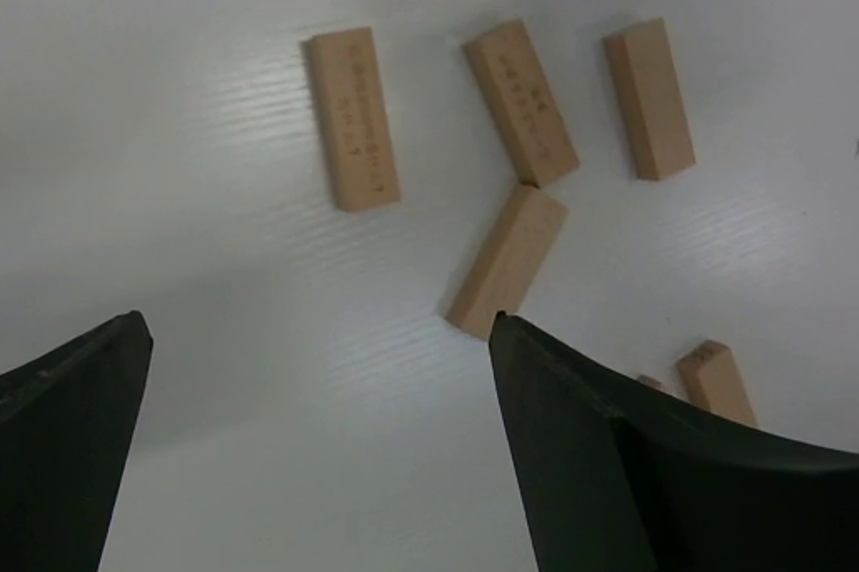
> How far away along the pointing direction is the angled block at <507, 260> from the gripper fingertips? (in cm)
10.9 centimetres forward.
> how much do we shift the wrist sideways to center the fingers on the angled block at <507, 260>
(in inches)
From here, 3.3 inches to the right.
